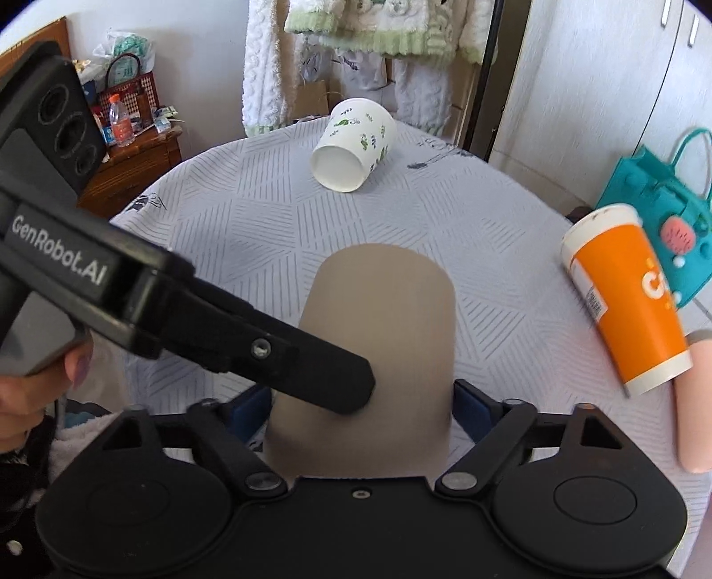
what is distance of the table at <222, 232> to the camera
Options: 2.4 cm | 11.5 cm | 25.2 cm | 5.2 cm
25.2 cm
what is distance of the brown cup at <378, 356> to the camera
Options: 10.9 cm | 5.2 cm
10.9 cm
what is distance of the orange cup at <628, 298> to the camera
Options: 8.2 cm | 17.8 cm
17.8 cm
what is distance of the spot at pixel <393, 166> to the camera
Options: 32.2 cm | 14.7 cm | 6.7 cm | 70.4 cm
32.2 cm
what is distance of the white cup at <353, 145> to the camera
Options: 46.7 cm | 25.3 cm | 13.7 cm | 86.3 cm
25.3 cm
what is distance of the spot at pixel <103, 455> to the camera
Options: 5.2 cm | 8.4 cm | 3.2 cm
5.2 cm
